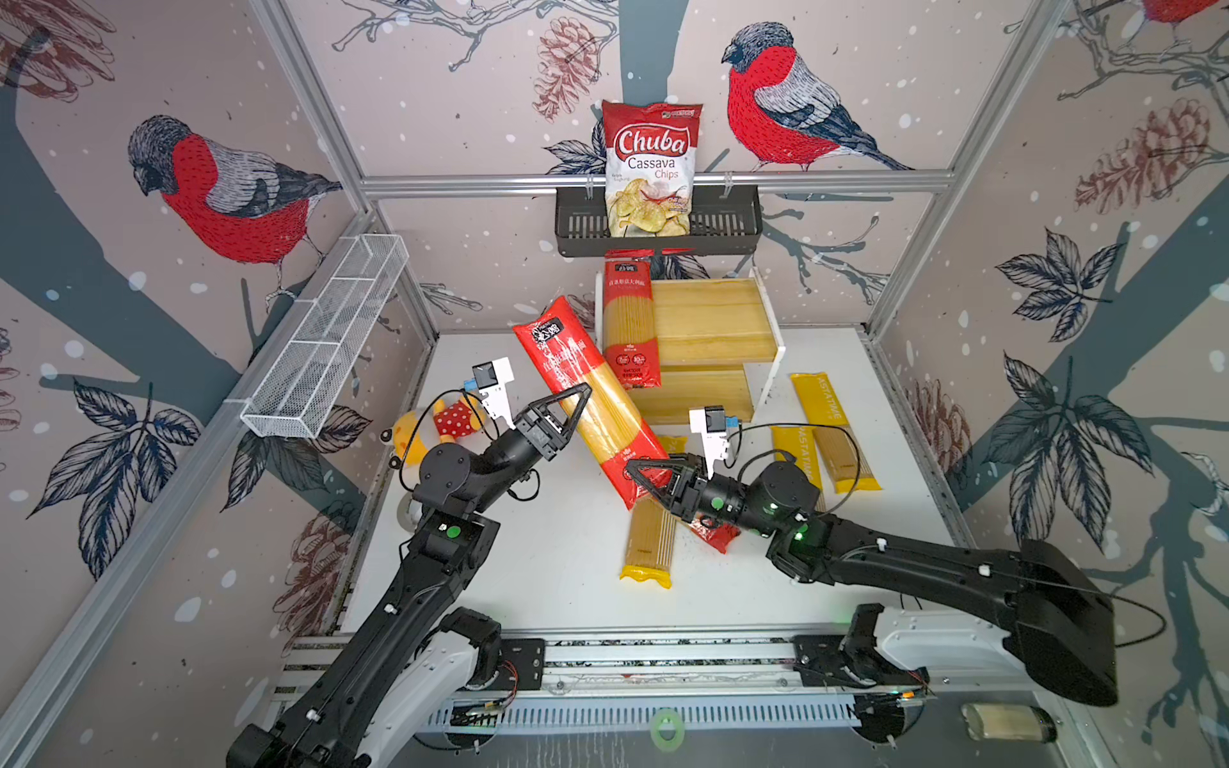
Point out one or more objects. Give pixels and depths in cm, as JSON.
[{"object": "Chuba cassava chips bag", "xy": [650, 152], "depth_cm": 85.7}, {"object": "black hanging wire basket", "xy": [726, 221], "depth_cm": 95.9}]
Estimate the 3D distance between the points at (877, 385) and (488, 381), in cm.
94.4
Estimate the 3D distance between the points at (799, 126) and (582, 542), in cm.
90.4
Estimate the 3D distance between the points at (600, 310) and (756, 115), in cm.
49.5
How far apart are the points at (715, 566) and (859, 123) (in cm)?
87.7
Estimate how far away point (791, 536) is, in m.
0.551
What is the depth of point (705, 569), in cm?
84.8
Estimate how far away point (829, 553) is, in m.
0.550
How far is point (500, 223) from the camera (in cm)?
104.1
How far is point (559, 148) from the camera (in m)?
0.930
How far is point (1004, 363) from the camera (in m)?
0.833
